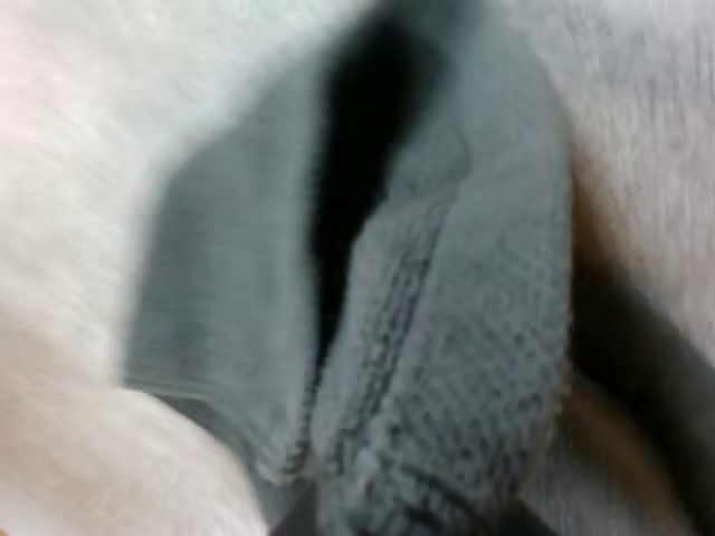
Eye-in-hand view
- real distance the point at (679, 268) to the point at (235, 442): 13.1 centimeters.
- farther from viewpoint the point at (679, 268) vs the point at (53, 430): The point at (53, 430).
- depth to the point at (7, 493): 41.8 centimeters.
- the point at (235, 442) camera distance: 20.1 centimeters.
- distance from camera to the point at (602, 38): 16.3 centimeters.
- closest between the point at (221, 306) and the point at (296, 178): The point at (296, 178).
